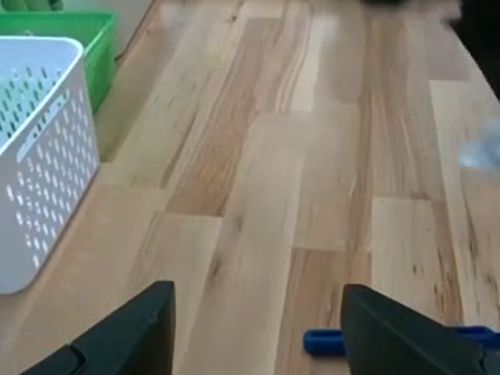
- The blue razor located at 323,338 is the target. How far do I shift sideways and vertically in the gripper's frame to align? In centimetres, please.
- Right: 4.1 centimetres, down: 7.5 centimetres
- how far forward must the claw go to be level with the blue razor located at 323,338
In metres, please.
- 0.108 metres
